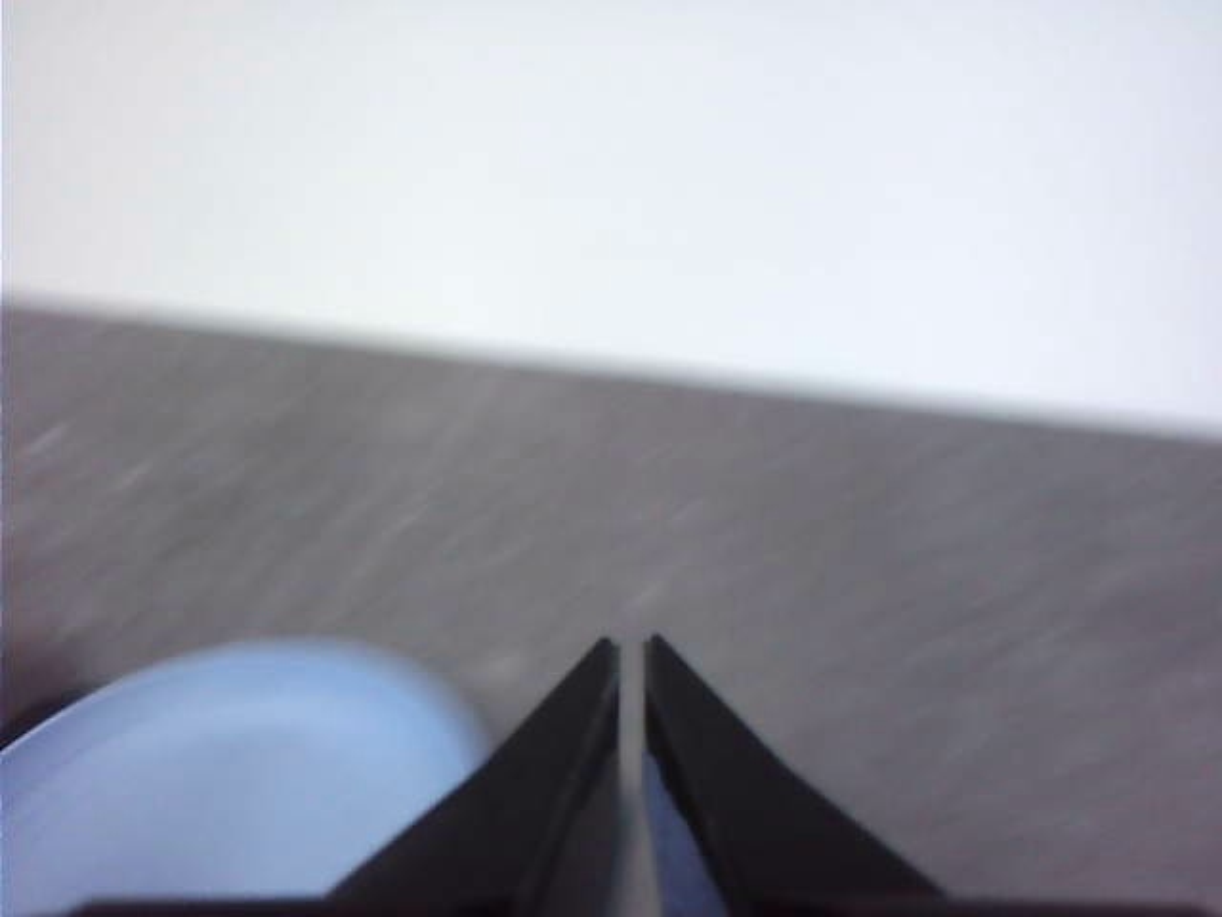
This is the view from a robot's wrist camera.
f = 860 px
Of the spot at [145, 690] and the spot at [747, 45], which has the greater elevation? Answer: The spot at [747, 45]
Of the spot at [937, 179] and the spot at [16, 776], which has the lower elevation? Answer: The spot at [16, 776]
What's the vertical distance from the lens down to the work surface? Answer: Roughly 0.309 meters
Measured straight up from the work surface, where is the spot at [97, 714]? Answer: Roughly 0.030 meters
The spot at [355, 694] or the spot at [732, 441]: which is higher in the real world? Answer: The spot at [355, 694]
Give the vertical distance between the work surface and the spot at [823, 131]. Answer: Roughly 0.185 meters
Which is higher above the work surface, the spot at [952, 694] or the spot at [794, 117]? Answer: The spot at [794, 117]
